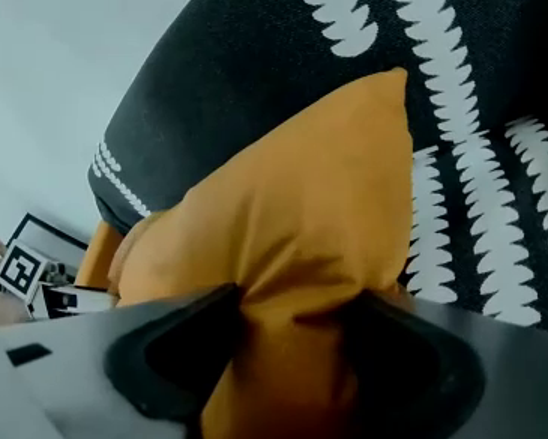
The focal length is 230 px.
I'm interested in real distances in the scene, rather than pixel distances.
Could you work out the distance between the spot at pixel [252, 50] and the spot at pixel [451, 56]? Answer: 18.9 centimetres
Can you tell how far the spot at pixel [252, 50] is from the camera? Answer: 18.6 centimetres
What is the distance between the camera and the spot at pixel [222, 41]? Answer: 18.9 centimetres
